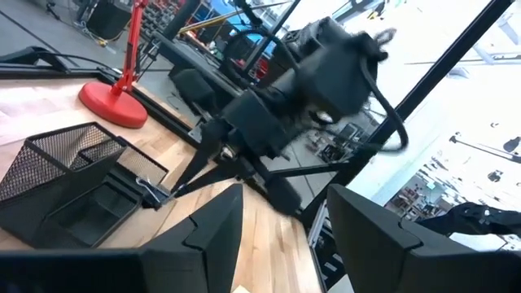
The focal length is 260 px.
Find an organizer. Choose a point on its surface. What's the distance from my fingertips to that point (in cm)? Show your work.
Where the fingertips would meet: at (287, 195), depth ≈ 11.0 cm
Organizer: at (67, 202), depth ≈ 32.4 cm
Ahead = object depth - fingertip depth = 32.4 - 11.0 = 21.4 cm
Right of the fingertips ≈ -25.2 cm
Down from the fingertips ≈ 4.7 cm
Total distance = √(ahead² + right² + down²) = √(21.4² + (-25.2)² + 4.7²) = 33.4 cm
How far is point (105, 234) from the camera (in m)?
0.327
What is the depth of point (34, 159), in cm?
27.4
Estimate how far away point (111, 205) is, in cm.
37.2
